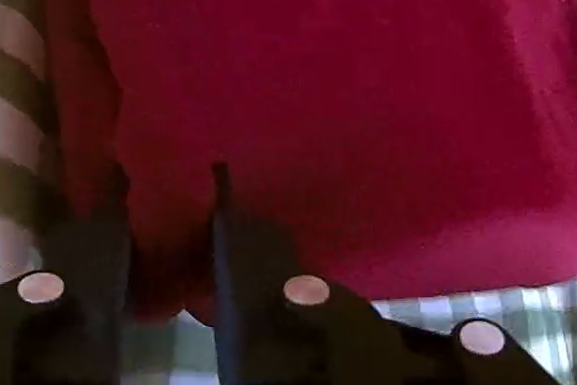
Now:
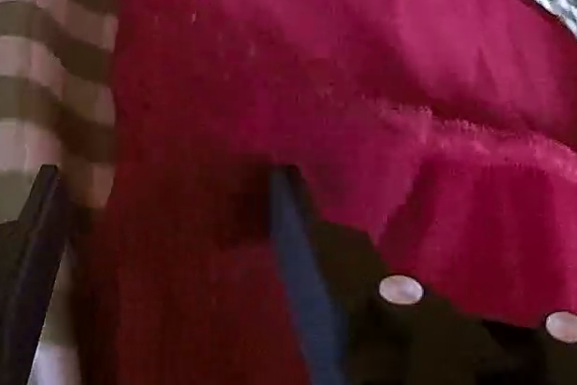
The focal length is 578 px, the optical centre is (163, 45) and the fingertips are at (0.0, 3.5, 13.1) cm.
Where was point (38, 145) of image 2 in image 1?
[3, 120]
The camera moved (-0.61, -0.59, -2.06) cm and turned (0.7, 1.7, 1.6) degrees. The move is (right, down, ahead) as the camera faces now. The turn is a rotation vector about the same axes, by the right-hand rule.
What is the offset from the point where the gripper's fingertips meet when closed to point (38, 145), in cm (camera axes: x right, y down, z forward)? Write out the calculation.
Match in image 1: (3, 120)
Lens distortion: small
Without the rotation = (3, 120) rotated by (-0.7, -1.7, -1.6) degrees = (-14, 133)
Disparity in x = -14 - 38 = -52 px
Pixels from centre = -14 - 163 = -177 px
Depth = (focal length * move right - pixels from centre * move ahead) / disparity = (578 * (-0.61) - (-177) * (-2.06)) / (-52) = (-352.58 - 364.62) / (-52) = -717.2 / (-52) = 13.8 cm
Right of the camera = (x - centre x) * depth / focal length = (38 - 163) * 13.8 / 578 = -3.0 cm
Down from the camera = (y - centre y) * depth / focal length = (145 - 45) * 13.8 / 578 = 2.4 cm
From the fingertips = (right, down, depth) - fingertips = (-3.0, 2.4, 13.8) - (0.0, 3.5, 13.1) = (-3.0, -1.1, 0.7) cm
Between the fingers? maybe
